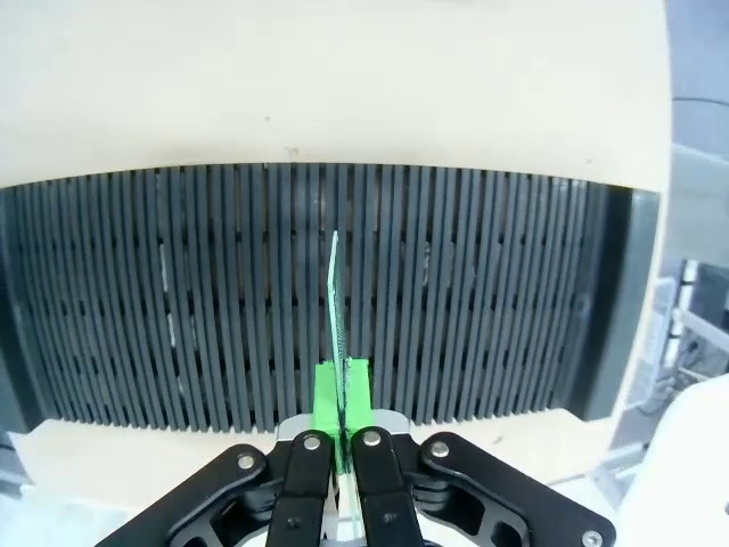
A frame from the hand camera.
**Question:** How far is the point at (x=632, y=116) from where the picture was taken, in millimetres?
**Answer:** Roughly 256mm from the viewpoint.

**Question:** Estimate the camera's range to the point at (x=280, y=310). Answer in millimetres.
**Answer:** 246mm from the camera.

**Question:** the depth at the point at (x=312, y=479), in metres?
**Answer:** Around 0.088m.

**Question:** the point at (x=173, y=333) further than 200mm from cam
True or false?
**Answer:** true

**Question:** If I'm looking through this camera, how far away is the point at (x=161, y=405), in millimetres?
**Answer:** I'd estimate 254mm.

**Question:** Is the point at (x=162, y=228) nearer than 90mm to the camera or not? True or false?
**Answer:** false

